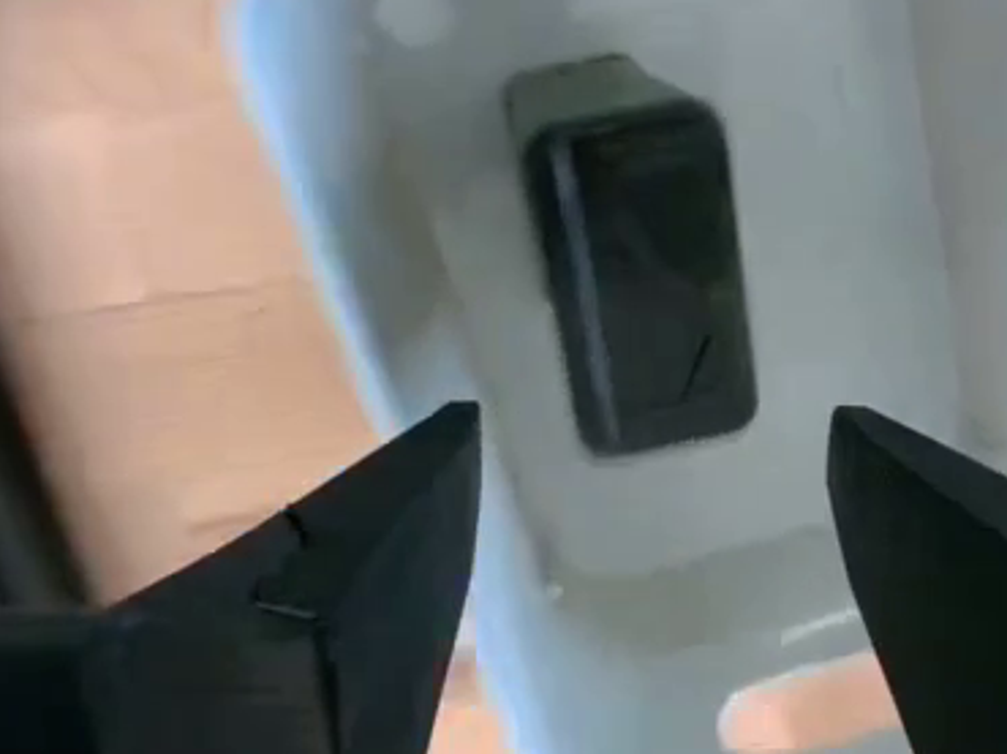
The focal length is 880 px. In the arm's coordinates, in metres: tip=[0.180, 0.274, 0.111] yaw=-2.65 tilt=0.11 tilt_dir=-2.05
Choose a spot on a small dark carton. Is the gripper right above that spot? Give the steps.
Small dark carton: pixel (632, 284)
Where the gripper would land: (615, 349)
Offset right in the image: about 0.003 m
Offset up in the image: about 0.011 m
Image right, in the arm's axes = (cos(yaw), sin(yaw)) = (cos(-2.65), sin(-2.65)) = (-0.882, -0.472)
Image up, in the arm's axes = (-sin(yaw), cos(yaw)) = (0.472, -0.882)
Move = offset right * image right + offset up * image up = 0.003 * (-0.882, -0.472) + 0.011 * (0.472, -0.882) = (0.003, -0.011) m
Goal = tip + move = (0.180, 0.274) + (0.003, -0.011) = (0.183, 0.263) m
Length of the move = sqrt(0.003^2 + (-0.011)^2) = 0.011 m
Lined up (within 0.02 m)? 0.011 < 0.02, so yes
